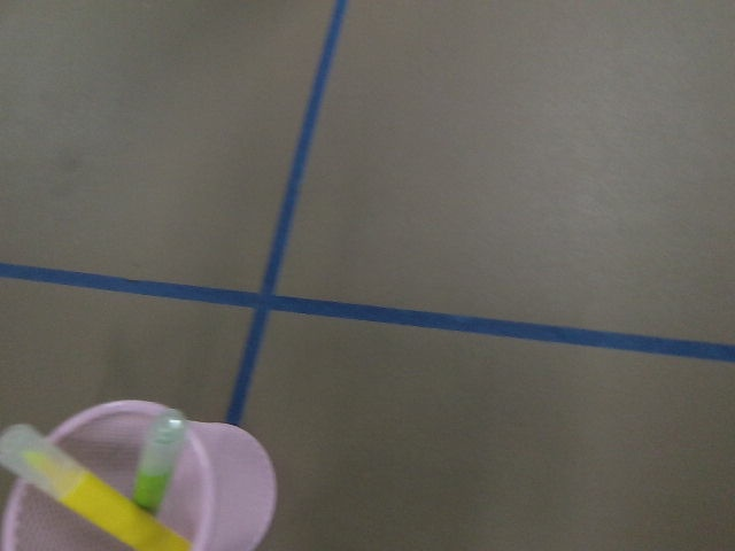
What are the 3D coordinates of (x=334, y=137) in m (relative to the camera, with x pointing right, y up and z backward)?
(-0.025, 0.102, -0.396)

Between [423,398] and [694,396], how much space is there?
0.15 meters

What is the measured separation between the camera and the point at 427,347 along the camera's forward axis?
1.067 ft

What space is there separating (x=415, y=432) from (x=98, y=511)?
0.17 metres

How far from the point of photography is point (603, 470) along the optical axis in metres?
0.29

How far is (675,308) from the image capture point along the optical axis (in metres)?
0.31

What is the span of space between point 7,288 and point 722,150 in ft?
1.67

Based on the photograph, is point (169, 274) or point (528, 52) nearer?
point (169, 274)

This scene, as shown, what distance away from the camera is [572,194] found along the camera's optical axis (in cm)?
35.0

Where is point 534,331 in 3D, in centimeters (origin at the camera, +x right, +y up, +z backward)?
(10.0, -3.5, -31.9)

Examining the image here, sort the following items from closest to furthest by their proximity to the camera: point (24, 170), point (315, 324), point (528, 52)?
point (315, 324) < point (528, 52) < point (24, 170)

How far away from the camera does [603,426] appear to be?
11.59 inches

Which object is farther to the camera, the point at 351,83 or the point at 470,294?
the point at 351,83

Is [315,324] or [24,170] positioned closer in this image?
[315,324]

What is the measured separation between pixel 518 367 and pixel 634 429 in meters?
0.07

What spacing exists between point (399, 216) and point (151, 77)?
0.842ft

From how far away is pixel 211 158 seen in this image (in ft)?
1.33

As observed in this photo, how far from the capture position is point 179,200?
1.297 feet

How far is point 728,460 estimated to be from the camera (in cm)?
27.9

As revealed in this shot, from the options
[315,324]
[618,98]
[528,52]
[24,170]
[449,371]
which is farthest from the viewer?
[24,170]

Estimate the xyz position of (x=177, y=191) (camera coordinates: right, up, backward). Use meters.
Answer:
(-0.143, 0.062, -0.399)

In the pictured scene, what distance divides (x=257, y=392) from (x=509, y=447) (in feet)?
0.50

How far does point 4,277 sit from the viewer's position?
0.39 m
